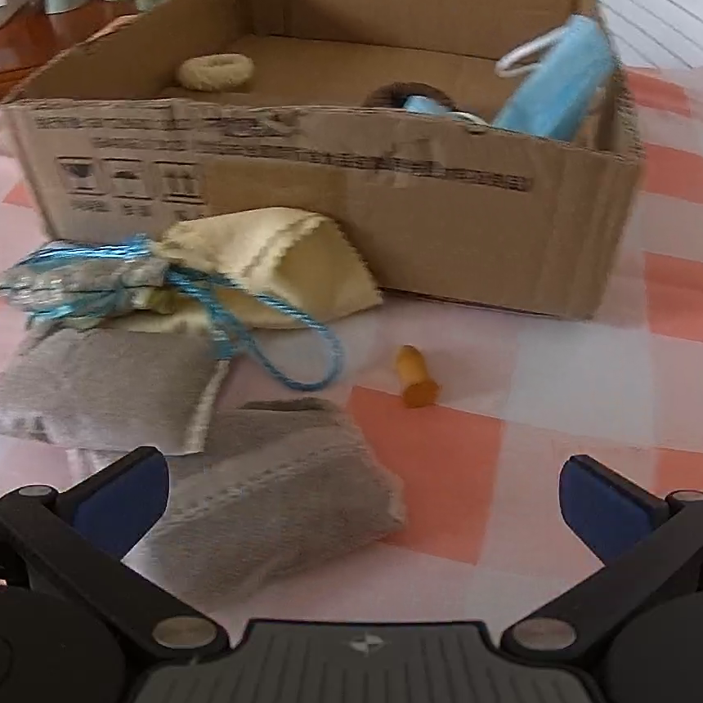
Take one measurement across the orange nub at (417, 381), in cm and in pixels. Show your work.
True size ≈ 2.3 cm
Opposite edges: (409, 345), (423, 407)
Size in pixels = √((423 − 409)² + (407 − 345)²) = 64 px
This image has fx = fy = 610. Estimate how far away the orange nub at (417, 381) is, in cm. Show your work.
Distance from the camera = focal length × true size ÷ size in pixels = 610 × 2.3 ÷ 64 = 21.9 cm
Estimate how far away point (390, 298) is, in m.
0.245
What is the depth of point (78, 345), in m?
0.198
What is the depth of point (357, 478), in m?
0.171
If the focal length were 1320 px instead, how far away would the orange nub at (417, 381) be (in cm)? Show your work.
Distance from the camera = focal length × true size ÷ size in pixels = 1320 × 2.3 ÷ 64 = 47.4 cm
